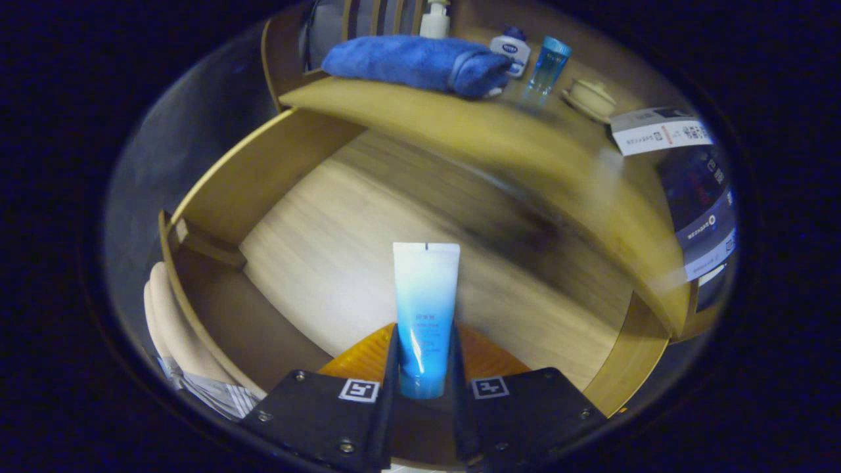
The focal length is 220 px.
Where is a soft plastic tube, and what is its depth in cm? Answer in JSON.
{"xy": [424, 260], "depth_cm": 12.0}
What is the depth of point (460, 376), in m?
0.077
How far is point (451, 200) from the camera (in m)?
0.222
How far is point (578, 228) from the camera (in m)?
0.093
